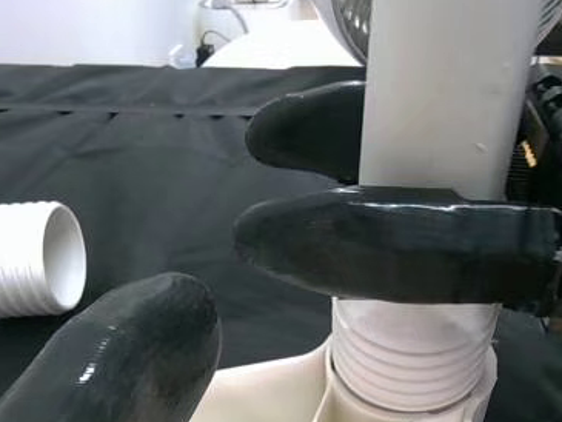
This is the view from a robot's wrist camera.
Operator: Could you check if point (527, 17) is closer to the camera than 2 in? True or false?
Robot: false
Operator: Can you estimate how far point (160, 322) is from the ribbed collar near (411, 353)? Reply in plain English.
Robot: The actual distance between the ribbed collar near (411, 353) and point (160, 322) is close to 4 in.
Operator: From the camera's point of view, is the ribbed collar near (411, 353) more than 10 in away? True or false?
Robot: false
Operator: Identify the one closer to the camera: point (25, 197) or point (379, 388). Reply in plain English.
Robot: For point (25, 197) versus point (379, 388), closer to the camera is point (379, 388).
